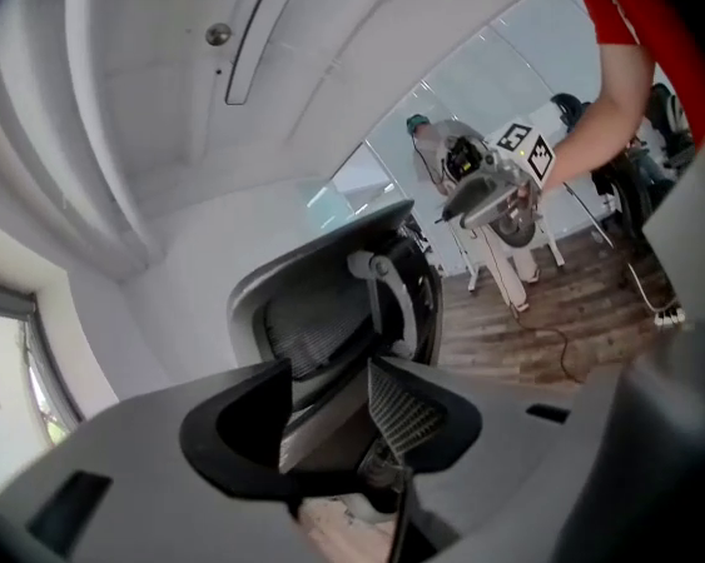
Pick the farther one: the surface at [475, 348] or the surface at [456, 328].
the surface at [456, 328]
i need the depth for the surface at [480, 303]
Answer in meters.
approx. 1.68 m
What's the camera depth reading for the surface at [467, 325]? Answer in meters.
approx. 1.54 m
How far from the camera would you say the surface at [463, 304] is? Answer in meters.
approx. 1.87 m
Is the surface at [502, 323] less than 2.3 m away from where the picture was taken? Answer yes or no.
yes
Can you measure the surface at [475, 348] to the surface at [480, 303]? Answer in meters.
approx. 0.61 m
